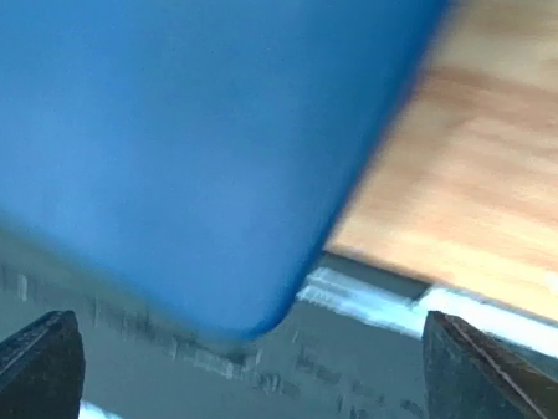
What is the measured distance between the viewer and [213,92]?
177mm

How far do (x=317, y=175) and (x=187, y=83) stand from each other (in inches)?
1.39

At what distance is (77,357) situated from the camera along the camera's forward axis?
5.84 inches

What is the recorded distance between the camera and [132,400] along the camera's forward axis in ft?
1.082

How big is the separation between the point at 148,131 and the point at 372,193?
8.7 cm

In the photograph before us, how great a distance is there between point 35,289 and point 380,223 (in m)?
0.151

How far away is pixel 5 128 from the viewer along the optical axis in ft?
0.667

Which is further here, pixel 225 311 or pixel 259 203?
pixel 225 311

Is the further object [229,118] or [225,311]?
[225,311]

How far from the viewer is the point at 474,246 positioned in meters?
0.245

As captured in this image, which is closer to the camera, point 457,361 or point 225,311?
point 457,361

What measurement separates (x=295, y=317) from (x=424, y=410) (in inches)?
2.16

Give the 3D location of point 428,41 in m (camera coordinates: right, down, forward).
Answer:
(0.030, -0.034, 0.166)

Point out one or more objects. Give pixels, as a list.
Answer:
- metal rail (512, 330)

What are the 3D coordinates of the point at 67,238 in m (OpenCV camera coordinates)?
(-0.057, 0.008, 0.213)

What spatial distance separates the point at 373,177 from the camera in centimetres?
24.8

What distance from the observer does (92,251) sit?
21.2 cm

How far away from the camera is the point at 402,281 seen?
10.21 inches
